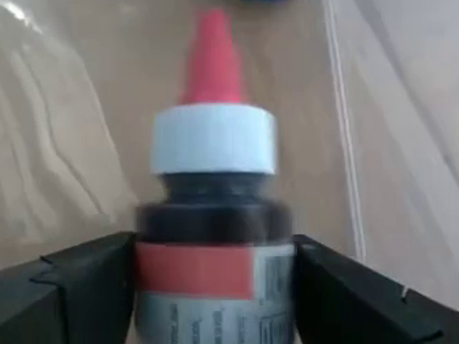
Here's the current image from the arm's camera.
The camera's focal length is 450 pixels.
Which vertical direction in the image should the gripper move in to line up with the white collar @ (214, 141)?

up

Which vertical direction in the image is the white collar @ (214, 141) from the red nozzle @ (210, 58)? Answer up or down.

down

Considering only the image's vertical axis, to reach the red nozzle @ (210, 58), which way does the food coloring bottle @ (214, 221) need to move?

up

